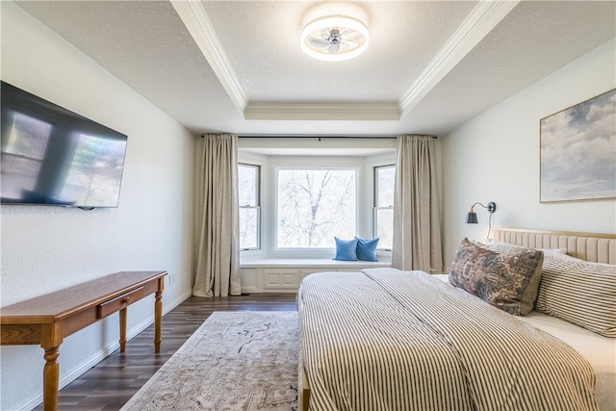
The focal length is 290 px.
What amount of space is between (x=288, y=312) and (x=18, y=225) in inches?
105

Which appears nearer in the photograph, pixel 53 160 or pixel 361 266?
pixel 53 160

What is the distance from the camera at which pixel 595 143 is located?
6.83 ft

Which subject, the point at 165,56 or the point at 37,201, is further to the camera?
the point at 165,56

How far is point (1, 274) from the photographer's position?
1644 millimetres

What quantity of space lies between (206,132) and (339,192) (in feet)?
8.03

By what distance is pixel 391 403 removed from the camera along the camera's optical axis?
1.25 m

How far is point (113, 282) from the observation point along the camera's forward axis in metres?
2.22

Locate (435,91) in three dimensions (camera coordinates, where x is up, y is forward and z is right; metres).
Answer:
(1.14, 2.90, 1.28)

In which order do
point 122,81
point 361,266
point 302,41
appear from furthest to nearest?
point 361,266 → point 122,81 → point 302,41

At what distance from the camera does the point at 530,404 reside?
1220 mm

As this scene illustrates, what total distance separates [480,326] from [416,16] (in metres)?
2.05

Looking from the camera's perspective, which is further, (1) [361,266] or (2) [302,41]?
(1) [361,266]

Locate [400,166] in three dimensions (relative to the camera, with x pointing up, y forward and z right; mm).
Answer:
(602, 4418, 1417)

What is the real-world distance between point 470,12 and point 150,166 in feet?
10.6

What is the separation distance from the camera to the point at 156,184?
3.34 meters

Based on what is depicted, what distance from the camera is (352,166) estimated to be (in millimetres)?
5195

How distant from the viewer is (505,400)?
4.02 feet

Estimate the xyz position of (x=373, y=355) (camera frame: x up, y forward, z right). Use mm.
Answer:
(-679, 1310, 298)

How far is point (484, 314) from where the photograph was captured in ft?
5.55

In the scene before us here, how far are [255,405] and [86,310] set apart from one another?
1174 millimetres

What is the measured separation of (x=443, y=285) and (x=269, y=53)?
2483 millimetres

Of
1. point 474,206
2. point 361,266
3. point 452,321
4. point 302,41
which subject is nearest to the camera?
point 452,321
